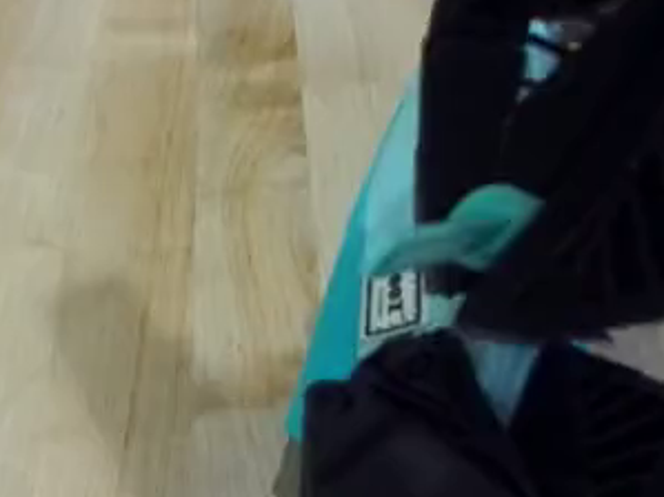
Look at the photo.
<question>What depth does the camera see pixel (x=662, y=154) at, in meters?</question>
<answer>0.146 meters</answer>
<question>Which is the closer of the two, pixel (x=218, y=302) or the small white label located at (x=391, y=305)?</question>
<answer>the small white label located at (x=391, y=305)</answer>
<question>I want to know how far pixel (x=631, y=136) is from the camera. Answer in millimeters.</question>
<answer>151 millimeters</answer>
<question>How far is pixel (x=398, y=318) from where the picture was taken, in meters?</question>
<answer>0.181 meters</answer>
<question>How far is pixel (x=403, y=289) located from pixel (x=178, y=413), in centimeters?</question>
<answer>10.3 centimeters</answer>
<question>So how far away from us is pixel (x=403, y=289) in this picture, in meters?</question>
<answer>0.183 meters</answer>
